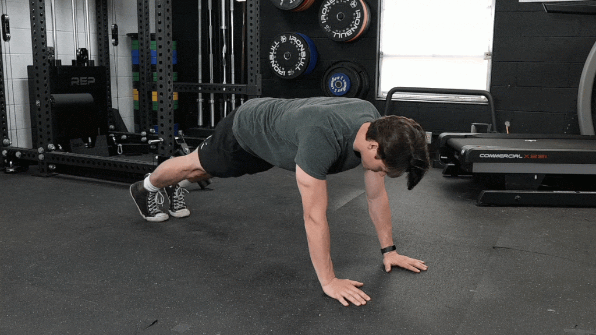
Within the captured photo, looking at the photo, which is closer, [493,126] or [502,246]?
[502,246]

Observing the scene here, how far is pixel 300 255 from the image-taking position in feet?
7.72

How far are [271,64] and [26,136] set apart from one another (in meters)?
2.34

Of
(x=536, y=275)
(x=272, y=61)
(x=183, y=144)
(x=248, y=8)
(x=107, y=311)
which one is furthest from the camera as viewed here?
(x=272, y=61)

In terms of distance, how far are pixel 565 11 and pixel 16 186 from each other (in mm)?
4314

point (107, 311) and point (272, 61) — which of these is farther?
point (272, 61)

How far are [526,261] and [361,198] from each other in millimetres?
1283

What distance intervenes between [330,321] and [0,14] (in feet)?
12.9

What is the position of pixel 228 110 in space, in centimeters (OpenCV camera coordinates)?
(-72, -58, 538)

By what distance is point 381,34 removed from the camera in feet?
16.5

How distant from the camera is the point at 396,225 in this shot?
9.38 ft

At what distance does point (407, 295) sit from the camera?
6.40 ft

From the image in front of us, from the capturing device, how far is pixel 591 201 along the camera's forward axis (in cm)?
325

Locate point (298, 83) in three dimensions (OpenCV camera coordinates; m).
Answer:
(0.01, -0.87, 5.41)

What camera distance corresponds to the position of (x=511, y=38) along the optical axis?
14.8ft

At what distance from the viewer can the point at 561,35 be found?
4.35 metres

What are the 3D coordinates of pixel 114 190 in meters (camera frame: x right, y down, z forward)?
(-1.23, 0.16, 3.50)

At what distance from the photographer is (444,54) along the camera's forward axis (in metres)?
4.82

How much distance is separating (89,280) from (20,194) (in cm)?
166

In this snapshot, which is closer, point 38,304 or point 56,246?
point 38,304

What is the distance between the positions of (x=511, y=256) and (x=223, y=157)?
54.5 inches

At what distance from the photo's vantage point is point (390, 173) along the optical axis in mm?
1684

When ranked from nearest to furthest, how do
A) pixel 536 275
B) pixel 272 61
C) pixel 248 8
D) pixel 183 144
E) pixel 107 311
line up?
1. pixel 107 311
2. pixel 536 275
3. pixel 183 144
4. pixel 248 8
5. pixel 272 61
